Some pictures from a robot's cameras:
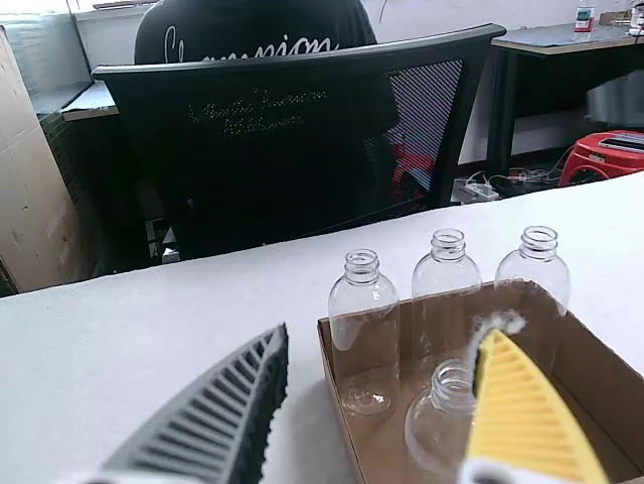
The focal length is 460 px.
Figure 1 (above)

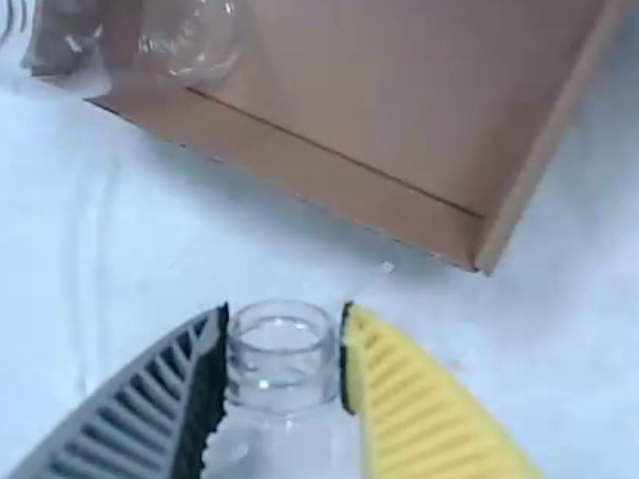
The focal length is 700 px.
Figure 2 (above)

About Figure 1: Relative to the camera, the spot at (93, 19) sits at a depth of 1.71 m.
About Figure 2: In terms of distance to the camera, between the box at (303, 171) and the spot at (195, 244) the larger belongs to the spot at (195, 244).
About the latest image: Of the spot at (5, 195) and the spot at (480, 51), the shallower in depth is the spot at (480, 51).
